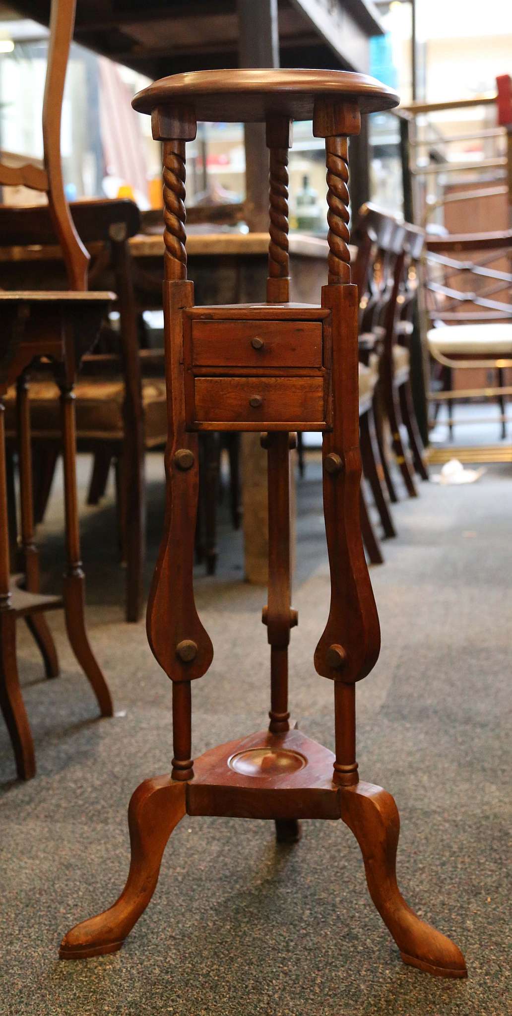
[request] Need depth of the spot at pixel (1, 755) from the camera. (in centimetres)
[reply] The distance between the lens and the spot at pixel (1, 755) is 214.9 centimetres.
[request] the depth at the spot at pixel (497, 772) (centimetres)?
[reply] From where the picture was taken, the spot at pixel (497, 772) is about 203.5 centimetres away.
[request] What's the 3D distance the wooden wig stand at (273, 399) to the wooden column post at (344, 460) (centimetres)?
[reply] The segment joining the wooden wig stand at (273, 399) and the wooden column post at (344, 460) has a length of 9.2 centimetres.
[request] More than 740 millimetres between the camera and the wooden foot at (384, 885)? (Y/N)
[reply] Y
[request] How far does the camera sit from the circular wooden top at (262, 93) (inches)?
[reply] Along the camera's viewing axis, the circular wooden top at (262, 93) is 59.3 inches out.
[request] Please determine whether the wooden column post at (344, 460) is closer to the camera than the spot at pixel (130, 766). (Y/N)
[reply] Y
